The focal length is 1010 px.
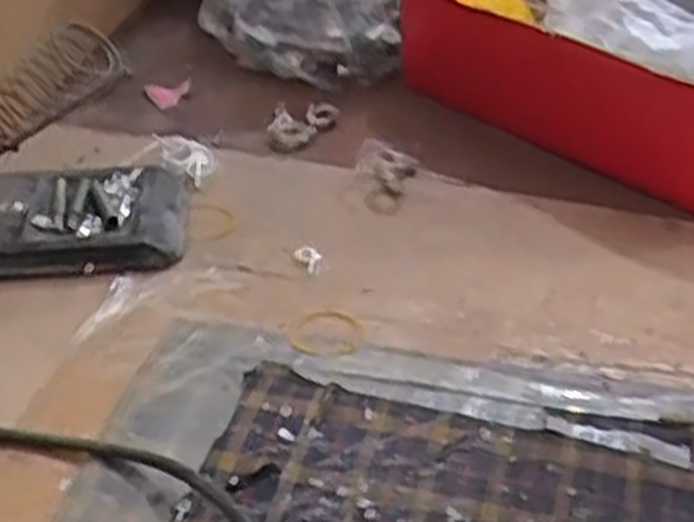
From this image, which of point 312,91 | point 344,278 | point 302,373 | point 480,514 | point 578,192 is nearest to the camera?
point 480,514

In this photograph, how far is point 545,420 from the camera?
0.37 metres

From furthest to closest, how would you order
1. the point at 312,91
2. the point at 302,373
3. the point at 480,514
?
the point at 312,91, the point at 302,373, the point at 480,514

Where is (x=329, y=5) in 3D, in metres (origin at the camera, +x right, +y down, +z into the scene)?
(-0.009, -0.140, 0.554)

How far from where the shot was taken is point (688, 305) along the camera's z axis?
0.43 m

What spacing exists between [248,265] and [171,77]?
0.594 ft

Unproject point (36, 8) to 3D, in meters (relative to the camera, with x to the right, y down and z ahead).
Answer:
(-0.163, -0.133, 0.539)

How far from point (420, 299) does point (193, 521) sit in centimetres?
13.9

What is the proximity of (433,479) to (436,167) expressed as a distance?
0.680ft

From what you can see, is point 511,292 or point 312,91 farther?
point 312,91

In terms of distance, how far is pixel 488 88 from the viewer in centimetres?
51.5

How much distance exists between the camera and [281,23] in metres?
0.58

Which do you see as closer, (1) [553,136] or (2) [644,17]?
(2) [644,17]

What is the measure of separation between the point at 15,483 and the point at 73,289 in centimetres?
10.3

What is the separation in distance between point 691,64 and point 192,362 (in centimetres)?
24.9

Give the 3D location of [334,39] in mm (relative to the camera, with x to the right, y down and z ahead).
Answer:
(-7, -122, 558)

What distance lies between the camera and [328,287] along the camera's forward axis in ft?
1.44

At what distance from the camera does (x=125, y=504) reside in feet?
1.16

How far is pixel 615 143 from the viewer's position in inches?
18.89

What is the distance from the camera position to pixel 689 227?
0.47 meters

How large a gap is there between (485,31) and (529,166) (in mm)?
71

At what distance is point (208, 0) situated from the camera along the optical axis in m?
0.60

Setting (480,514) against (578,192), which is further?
(578,192)
